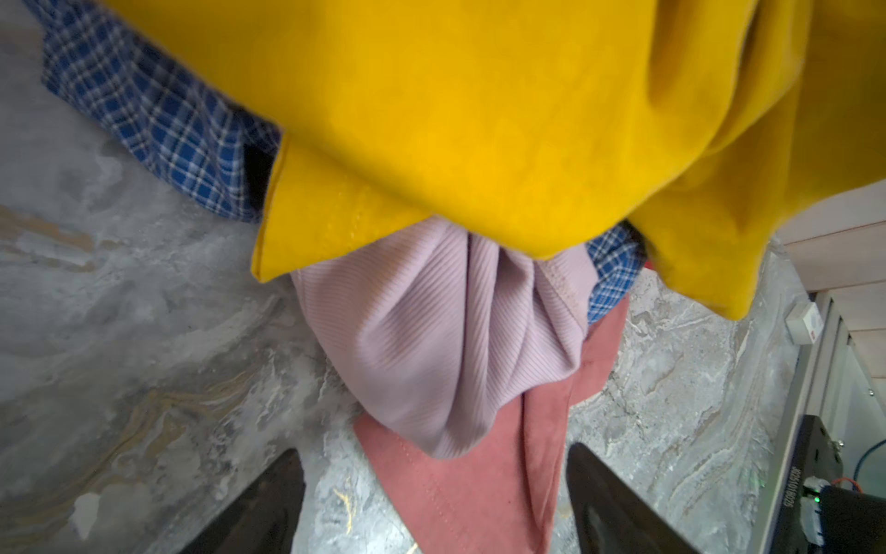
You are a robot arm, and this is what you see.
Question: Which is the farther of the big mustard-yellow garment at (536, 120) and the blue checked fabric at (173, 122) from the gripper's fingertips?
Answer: The blue checked fabric

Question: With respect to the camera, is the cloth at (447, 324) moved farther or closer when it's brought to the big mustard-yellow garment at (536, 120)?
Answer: Closer

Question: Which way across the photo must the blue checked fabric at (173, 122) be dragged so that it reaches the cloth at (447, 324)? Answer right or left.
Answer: Right

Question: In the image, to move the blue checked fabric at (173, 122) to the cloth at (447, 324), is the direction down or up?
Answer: Down

